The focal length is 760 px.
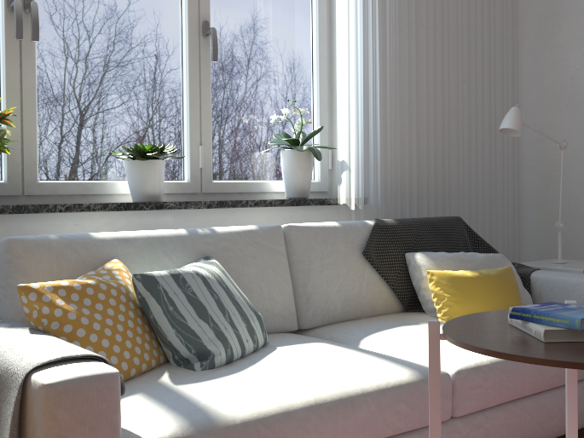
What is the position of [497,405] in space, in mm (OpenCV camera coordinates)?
(656, 594, 2417)

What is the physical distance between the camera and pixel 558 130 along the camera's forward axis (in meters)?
4.07

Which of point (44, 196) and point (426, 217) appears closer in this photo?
point (44, 196)

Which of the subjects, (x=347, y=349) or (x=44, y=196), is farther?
(x=44, y=196)

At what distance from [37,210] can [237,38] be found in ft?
4.24

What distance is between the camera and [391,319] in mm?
2953

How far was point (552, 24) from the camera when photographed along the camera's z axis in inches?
161

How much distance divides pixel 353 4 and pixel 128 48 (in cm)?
104

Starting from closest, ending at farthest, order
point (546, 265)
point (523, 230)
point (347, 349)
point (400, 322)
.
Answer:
1. point (347, 349)
2. point (400, 322)
3. point (546, 265)
4. point (523, 230)

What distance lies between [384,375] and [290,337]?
0.55 meters

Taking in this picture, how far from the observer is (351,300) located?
2.97 meters

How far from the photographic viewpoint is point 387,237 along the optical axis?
3.15 metres

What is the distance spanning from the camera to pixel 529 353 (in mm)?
1355

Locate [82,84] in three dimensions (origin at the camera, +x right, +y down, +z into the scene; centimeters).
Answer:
(-83, -53, 298)

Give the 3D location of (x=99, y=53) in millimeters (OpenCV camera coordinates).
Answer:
(-770, -663, 3023)

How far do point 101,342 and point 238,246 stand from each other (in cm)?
79

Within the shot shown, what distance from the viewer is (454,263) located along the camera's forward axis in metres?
3.11

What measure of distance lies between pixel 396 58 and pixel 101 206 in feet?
5.32

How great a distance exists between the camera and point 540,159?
164 inches

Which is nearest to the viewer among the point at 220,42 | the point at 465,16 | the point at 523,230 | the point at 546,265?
the point at 220,42

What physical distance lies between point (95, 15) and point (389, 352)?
174 centimetres

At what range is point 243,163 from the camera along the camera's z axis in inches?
136

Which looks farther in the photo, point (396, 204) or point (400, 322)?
point (396, 204)
